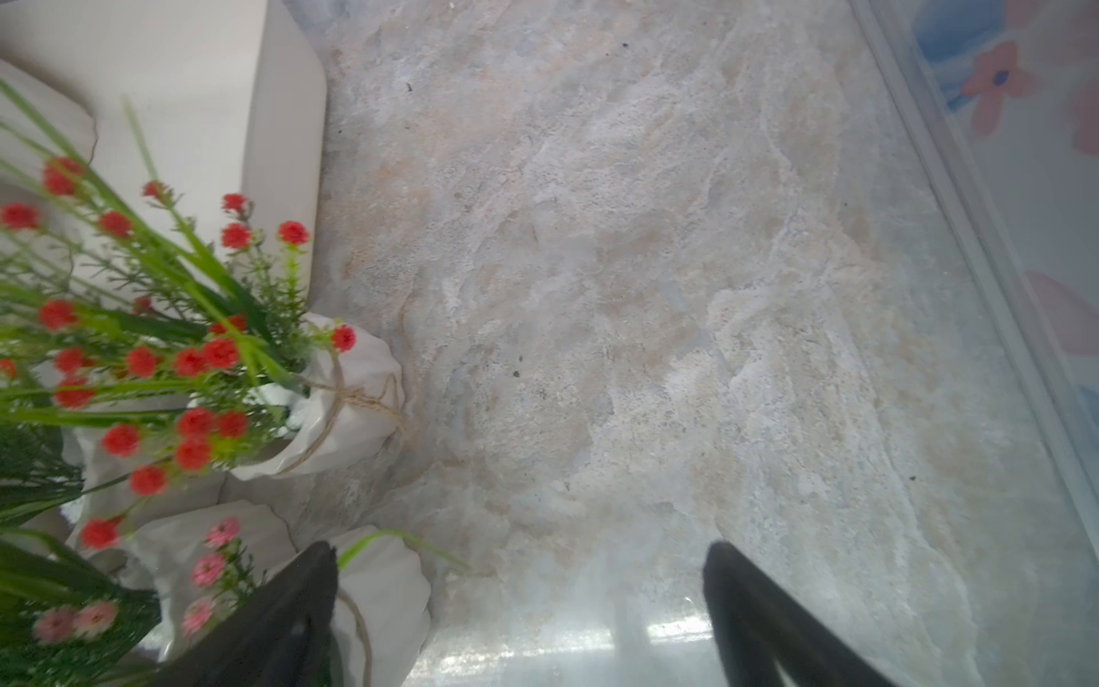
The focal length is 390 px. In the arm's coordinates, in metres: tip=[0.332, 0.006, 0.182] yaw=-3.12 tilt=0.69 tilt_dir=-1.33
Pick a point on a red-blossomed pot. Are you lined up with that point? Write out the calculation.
Red-blossomed pot: at (360, 430)
Where the gripper would land if lowered straight down: (574, 478)
Gap right in the image ≈ -0.127 m
Gap up in the image ≈ 0.030 m
Image right, in the arm's axes = (cos(yaw), sin(yaw)) = (cos(-3.12), sin(-3.12)) = (-1.000, -0.022)
Image up, in the arm's axes = (-sin(yaw), cos(yaw)) = (0.022, -1.000)
Move = gap right × image right + gap up × image up = -0.127 × (-1.000, -0.022) + 0.030 × (0.022, -1.000) = (0.128, -0.027) m
New position = tip + move = (0.332, 0.006) + (0.128, -0.027) = (0.460, -0.021) m
Distance to move = √(0.128² + (-0.027)²) = 0.131 m
Lined up (within 0.02 m)? 0.131 ≥ 0.02, so no
